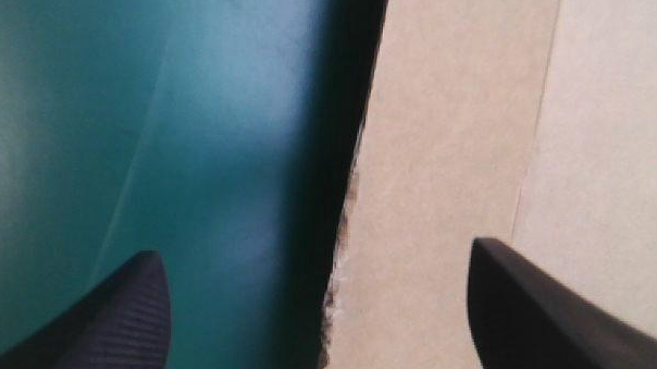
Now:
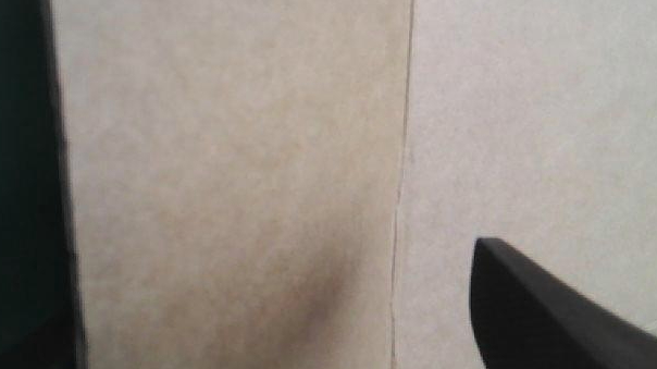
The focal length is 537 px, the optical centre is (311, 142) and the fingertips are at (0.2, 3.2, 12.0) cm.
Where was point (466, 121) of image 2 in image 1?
[579, 138]
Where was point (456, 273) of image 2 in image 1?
[559, 249]
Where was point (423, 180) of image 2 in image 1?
[544, 168]
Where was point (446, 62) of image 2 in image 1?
[569, 93]
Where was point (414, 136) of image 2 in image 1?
[541, 136]
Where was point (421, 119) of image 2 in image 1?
[548, 125]
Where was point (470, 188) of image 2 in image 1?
[579, 188]
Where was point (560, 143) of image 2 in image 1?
[654, 177]
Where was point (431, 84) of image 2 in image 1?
[557, 104]
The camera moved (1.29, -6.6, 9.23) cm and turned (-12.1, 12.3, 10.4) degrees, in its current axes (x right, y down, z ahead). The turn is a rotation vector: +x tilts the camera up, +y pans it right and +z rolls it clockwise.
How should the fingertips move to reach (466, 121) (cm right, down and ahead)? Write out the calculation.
Same point in image 1: (579, 138)
Lens distortion: small
Without the rotation = (579, 138) rotated by (12.1, -12.3, -10.4) degrees = (439, -9)
Shift in y = -9 - 121 = -130 px
Pixels from centre = -9 - 142 = -151 px
Depth = (focal length * move down - pixels from centre * move ahead) / shift = (537 * (-6.6) - (-151) * 9.23) / (-130) = (-3544.2 - (-1393.73)) / (-130) = -2150.47 / (-130) = 16.5 cm
Right of the camera = (x - centre x) * depth / focal length = (466 - 311) * 16.5 / 537 = 4.8 cm
Down from the camera = (y - centre y) * depth / focal length = (121 - 142) * 16.5 / 537 = -0.6 cm
Offset = (right, down, depth) - fingertips = (4.8, -0.6, 16.5) - (0.2, 3.2, 12.0) = (4.6, -3.8, 4.5) cm
Between the fingers? no
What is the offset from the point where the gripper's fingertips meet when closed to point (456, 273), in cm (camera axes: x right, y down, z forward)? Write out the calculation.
Same point in image 1: (559, 249)
Lens distortion: small
Without the rotation = (559, 249) rotated by (12.1, -12.3, -10.4) degrees = (432, 98)
Shift in y = 98 - 273 = -175 px
Pixels from centre = 98 - 142 = -44 px
Depth = (focal length * move down - pixels from centre * move ahead) / shift = (537 * (-6.6) - (-44) * 9.23) / (-175) = (-3544.2 - (-406.12)) / (-175) = -3138.08 / (-175) = 17.9 cm
Right of the camera = (x - centre x) * depth / focal length = (456 - 311) * 17.9 / 537 = 4.8 cm
Down from the camera = (y - centre y) * depth / focal length = (273 - 142) * 17.9 / 537 = 4.4 cm
Offset = (right, down, depth) - fingertips = (4.8, 4.4, 17.9) - (0.2, 3.2, 12.0) = (4.6, 1.2, 5.9) cm
Between the fingers? no
